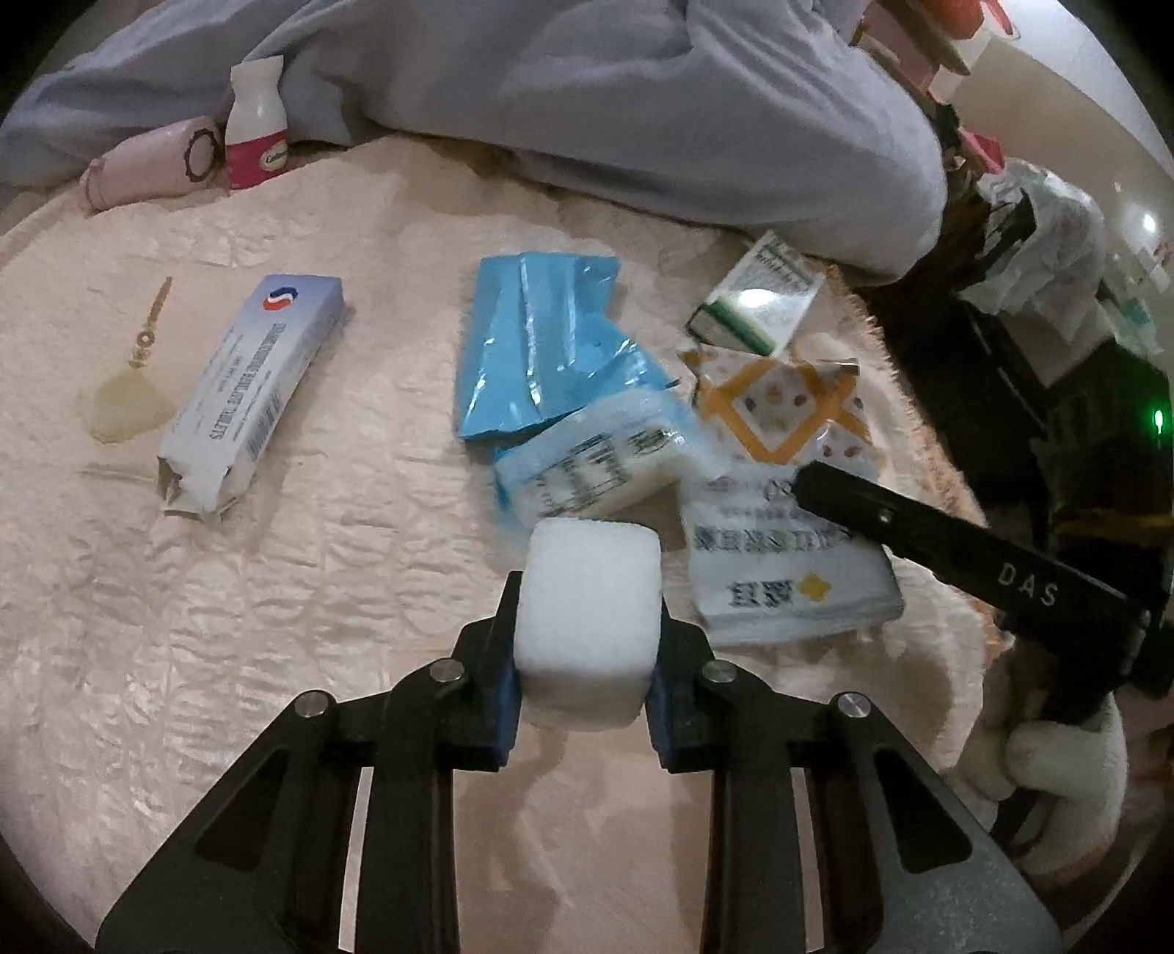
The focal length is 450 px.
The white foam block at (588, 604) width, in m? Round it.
My estimate is 0.03 m.
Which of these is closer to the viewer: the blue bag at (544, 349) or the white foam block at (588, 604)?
The closer one is the white foam block.
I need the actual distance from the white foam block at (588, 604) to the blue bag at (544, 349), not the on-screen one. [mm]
It's about 123 mm.
